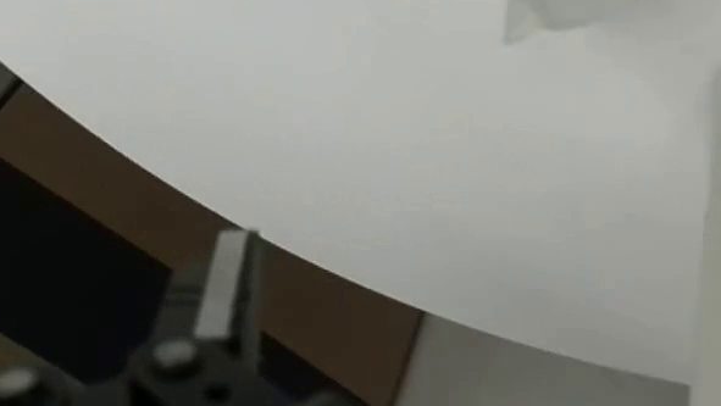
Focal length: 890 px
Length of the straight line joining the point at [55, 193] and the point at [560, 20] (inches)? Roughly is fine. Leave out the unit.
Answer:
27
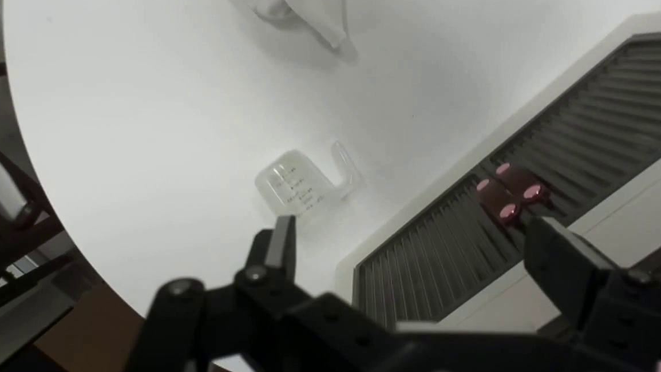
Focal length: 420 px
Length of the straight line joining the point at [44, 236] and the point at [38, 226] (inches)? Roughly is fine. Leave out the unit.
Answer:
1
